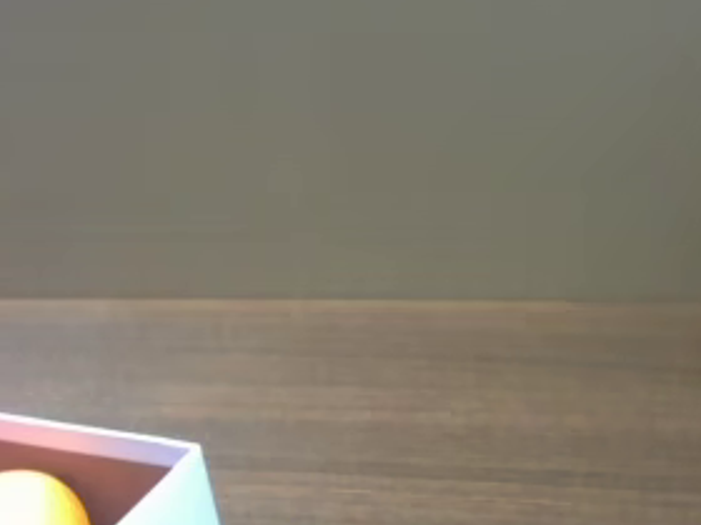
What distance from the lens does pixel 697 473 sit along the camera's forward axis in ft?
1.301

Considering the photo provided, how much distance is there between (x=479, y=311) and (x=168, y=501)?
1.184 feet

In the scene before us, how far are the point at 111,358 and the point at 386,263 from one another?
213mm

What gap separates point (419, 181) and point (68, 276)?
313 mm

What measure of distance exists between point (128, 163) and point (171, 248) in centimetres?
7.3

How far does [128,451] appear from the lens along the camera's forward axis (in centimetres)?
32.7

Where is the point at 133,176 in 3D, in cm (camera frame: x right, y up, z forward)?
(-16.4, 6.6, 67.4)

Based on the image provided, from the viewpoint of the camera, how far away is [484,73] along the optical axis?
22.60 inches

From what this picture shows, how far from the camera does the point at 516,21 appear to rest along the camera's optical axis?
55.4 centimetres

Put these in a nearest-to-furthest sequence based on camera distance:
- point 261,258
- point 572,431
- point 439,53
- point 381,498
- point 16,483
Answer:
point 16,483, point 381,498, point 572,431, point 439,53, point 261,258

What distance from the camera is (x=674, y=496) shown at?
0.384 metres

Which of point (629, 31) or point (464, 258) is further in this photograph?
point (464, 258)

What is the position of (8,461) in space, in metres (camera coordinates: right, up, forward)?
(-0.140, -0.084, 0.360)

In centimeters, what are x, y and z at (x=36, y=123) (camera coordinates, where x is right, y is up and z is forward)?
(-23.5, 10.5, 67.6)

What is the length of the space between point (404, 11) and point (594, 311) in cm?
25.4

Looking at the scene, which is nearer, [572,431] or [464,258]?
[572,431]

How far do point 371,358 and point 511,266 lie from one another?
0.463 feet

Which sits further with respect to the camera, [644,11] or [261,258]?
[261,258]

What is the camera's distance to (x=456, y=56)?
1.885 ft

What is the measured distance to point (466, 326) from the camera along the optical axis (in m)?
0.592

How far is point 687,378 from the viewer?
48.6cm

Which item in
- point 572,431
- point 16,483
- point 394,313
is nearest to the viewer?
point 16,483

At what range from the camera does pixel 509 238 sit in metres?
0.615
